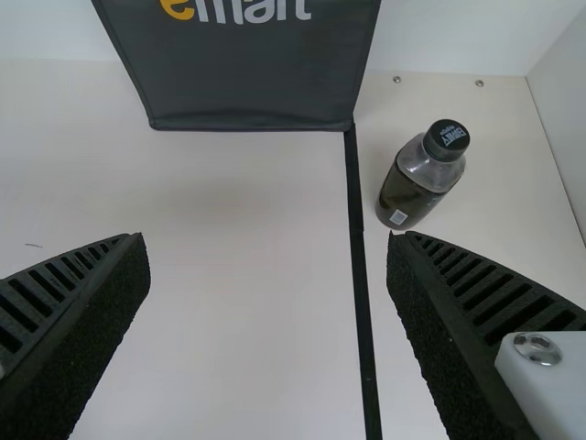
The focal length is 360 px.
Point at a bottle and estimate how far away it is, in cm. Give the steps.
Location: (412, 189)
Endpoints: (398, 152), (445, 195)
Apparent span = sqrt((445 - 398)^2 + (195 - 152)^2) = 64 px
True span ≈ 6.5 cm
Distance = focal length * true span / apparent span = 360 * 6.5 / 64 = 36.6 cm
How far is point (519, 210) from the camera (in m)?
0.500
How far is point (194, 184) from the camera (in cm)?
49.1
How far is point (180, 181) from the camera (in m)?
0.493
